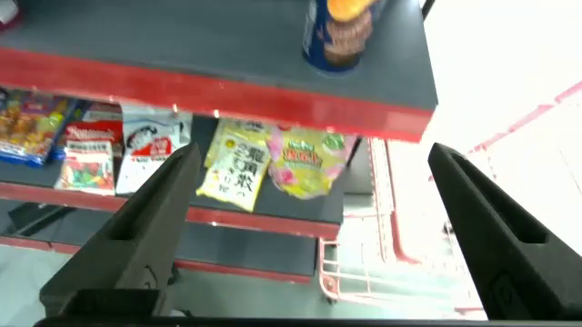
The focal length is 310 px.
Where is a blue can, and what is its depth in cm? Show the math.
Position in the image: (334, 39)
Edge pixels: (304, 35), (369, 35)
Size in pixels = 369 - 304 = 65 px
True size ≈ 6.1 cm
Depth = focal length × true size / size in pixels = 310 × 6.1 / 65 = 29.1 cm
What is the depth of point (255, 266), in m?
0.98
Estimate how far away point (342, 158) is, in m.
0.57
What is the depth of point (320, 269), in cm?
96.1
